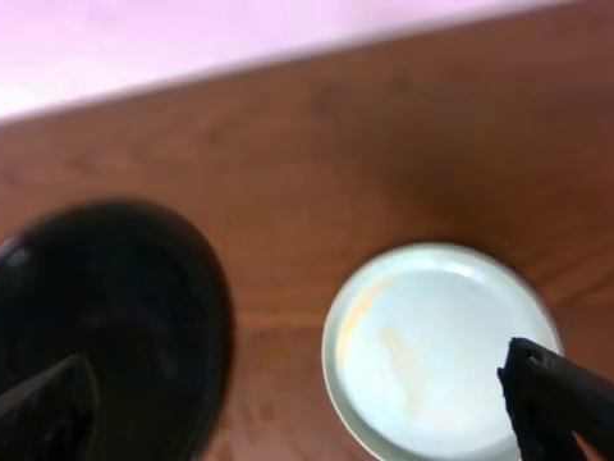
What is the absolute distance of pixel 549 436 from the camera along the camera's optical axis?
0.275 ft

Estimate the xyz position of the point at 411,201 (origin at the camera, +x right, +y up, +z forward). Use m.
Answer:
(0.110, 0.031, 0.446)

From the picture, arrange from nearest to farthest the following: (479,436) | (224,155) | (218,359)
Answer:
(479,436) → (218,359) → (224,155)

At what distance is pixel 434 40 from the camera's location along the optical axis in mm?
524

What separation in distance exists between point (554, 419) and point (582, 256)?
373 mm

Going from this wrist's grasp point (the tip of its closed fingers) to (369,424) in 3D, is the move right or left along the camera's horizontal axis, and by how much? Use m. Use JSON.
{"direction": "right", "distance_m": 0.059}

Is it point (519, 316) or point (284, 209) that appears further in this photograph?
point (284, 209)

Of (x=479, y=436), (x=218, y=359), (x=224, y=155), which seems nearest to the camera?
(x=479, y=436)

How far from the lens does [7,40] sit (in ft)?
1.53

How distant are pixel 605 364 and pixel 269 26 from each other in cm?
48.4

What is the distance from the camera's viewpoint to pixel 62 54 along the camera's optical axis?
1.620 ft

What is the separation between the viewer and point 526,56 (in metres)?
0.49

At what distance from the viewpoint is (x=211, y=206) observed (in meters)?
0.49

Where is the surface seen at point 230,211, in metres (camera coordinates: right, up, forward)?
(-0.090, 0.022, 0.484)

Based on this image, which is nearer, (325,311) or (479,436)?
(479,436)

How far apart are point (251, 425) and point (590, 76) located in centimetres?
51.0

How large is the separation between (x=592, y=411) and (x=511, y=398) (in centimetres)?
2.7

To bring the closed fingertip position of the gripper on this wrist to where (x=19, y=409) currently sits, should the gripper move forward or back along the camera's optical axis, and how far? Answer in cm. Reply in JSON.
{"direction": "back", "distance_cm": 2.6}

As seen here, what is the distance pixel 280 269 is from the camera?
1.455ft

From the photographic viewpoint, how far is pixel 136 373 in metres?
0.42

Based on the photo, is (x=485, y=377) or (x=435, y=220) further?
(x=435, y=220)

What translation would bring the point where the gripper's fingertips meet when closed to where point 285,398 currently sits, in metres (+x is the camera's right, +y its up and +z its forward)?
(-0.015, -0.124, 0.296)

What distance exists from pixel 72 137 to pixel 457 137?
1.721 ft

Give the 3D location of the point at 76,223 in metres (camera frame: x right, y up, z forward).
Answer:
(-0.295, 0.009, 0.514)

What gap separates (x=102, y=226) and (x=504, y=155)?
1.544ft

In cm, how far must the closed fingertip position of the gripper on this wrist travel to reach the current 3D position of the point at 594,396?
5.8

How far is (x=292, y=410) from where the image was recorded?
386mm
